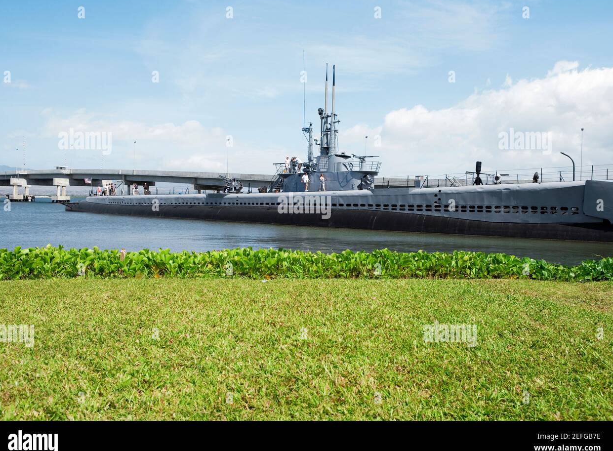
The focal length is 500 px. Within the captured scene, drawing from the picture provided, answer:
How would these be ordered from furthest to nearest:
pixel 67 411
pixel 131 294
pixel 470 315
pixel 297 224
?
pixel 297 224, pixel 131 294, pixel 470 315, pixel 67 411

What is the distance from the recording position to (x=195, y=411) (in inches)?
172

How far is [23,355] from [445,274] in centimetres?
966

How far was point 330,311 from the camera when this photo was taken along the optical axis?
806cm

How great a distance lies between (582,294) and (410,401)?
23.5 ft

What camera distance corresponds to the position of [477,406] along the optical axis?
14.8ft

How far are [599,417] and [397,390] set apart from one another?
5.71 feet

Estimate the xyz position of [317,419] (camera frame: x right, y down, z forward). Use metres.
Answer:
(0.09, 1.68, 4.31)

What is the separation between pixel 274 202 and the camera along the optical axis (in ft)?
138

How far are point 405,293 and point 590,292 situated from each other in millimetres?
3939

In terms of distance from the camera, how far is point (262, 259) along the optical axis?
487 inches

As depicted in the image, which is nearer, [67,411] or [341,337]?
[67,411]

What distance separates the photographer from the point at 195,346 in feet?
20.1

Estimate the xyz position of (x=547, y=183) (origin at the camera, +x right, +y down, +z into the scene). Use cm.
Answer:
(1350, -238, 2801)

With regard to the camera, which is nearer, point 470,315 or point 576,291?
point 470,315

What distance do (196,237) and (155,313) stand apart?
22.1 metres

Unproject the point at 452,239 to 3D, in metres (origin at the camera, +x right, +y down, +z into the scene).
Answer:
(8.05, 0.76, 27.45)

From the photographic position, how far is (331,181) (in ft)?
132

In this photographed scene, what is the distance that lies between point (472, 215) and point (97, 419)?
28.4m

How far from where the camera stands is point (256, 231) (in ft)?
108

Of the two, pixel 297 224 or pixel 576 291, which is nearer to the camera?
pixel 576 291

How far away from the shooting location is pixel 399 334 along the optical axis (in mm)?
6750

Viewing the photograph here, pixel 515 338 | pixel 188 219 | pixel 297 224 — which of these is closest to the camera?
pixel 515 338
